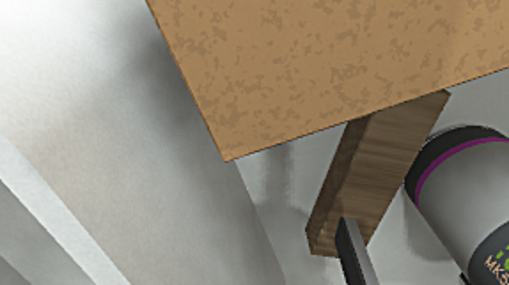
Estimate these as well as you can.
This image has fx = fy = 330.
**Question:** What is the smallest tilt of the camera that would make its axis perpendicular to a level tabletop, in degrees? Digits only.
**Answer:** 27

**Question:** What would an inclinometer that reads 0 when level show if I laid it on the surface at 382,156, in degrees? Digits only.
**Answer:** 0

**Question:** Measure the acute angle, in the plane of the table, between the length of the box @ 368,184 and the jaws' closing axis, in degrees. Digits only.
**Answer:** 79

